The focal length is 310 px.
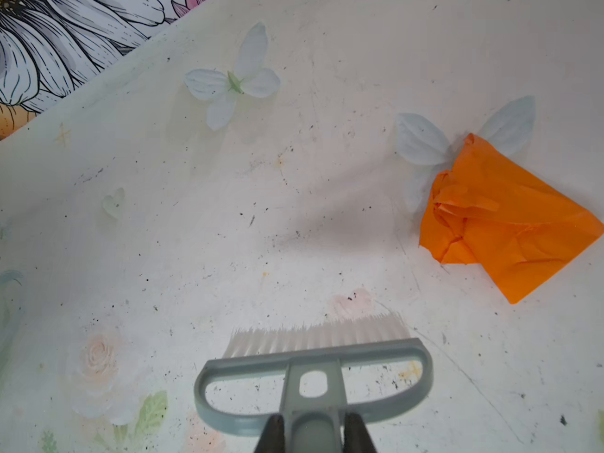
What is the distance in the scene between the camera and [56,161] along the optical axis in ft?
1.380

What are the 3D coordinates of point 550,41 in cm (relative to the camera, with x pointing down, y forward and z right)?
(-13.3, 24.6, 19.2)

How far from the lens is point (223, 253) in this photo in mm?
308

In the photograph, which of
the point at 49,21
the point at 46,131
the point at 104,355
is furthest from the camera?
the point at 46,131

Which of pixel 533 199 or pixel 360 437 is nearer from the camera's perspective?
pixel 360 437

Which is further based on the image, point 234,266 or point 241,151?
point 241,151

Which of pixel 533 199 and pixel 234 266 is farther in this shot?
pixel 234 266

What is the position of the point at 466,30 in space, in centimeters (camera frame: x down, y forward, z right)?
(-15.2, 27.0, 13.9)

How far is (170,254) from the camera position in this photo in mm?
329

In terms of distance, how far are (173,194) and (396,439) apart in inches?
11.91

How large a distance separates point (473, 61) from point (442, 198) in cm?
12.2

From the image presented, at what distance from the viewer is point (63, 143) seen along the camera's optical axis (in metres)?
0.423

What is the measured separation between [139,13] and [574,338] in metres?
0.522

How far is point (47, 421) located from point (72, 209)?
0.745ft

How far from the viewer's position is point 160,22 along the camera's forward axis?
412 millimetres

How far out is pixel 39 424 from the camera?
0.346 metres

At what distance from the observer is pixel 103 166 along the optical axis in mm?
388

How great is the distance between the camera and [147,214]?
1.150 ft

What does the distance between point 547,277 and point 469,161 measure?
0.301ft

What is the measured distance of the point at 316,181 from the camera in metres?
0.289

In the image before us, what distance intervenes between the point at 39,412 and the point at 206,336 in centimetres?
23.6

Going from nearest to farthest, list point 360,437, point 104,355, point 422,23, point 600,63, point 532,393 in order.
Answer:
point 360,437
point 532,393
point 600,63
point 422,23
point 104,355

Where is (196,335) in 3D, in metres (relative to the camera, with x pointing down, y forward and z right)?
(0.100, 0.299, -0.102)
